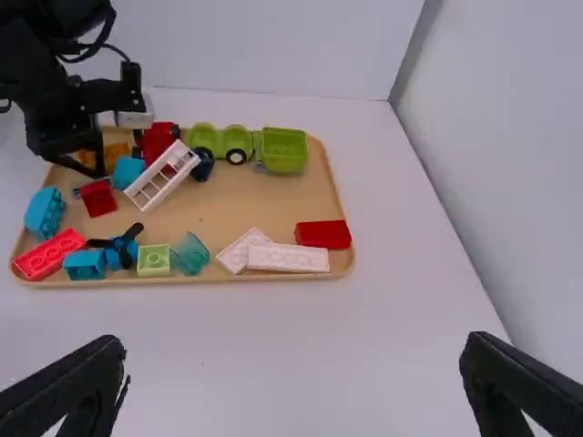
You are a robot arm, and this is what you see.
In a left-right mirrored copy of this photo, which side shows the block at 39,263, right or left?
right
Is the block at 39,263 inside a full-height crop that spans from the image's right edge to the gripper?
no
